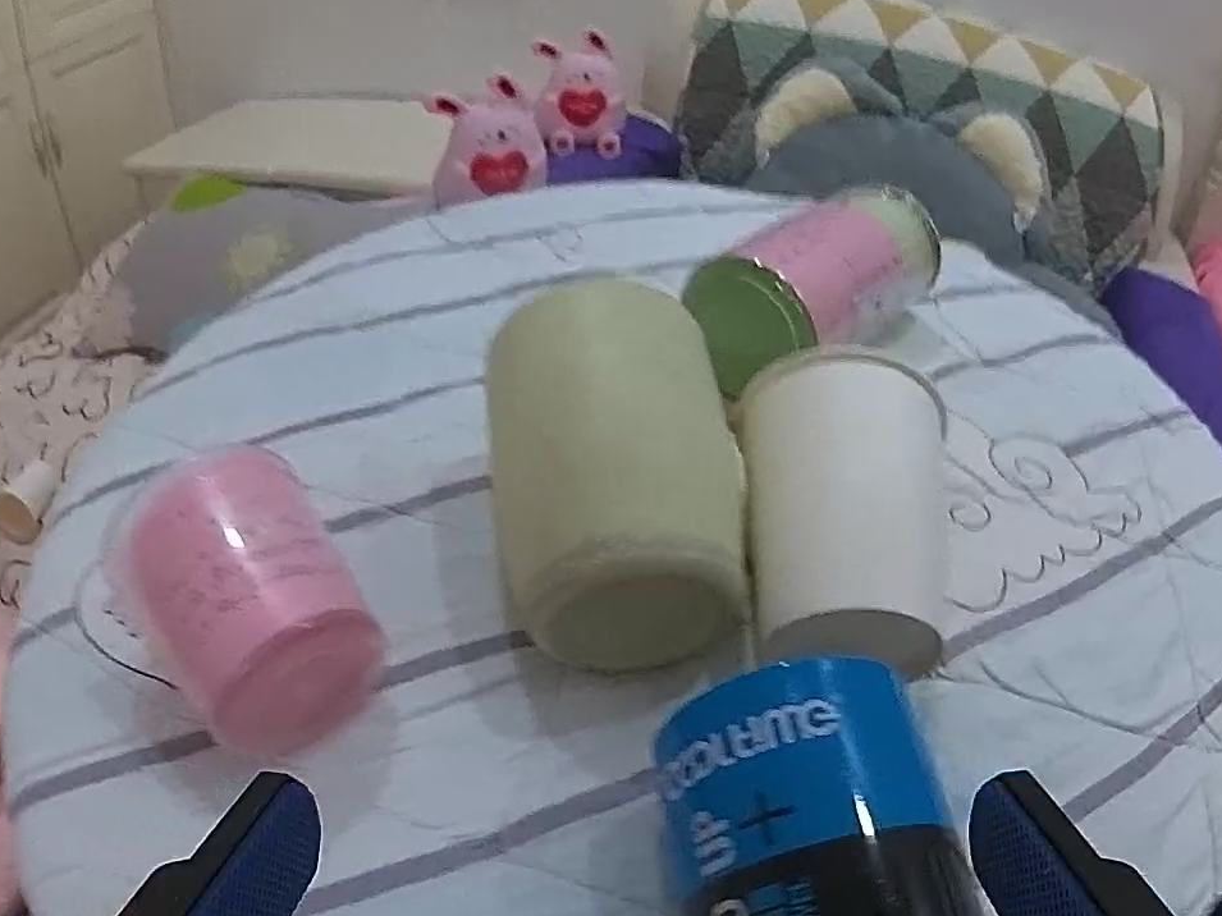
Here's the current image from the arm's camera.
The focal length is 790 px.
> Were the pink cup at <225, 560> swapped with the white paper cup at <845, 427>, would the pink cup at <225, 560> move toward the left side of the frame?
no
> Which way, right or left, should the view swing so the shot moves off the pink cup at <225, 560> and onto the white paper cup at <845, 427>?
right
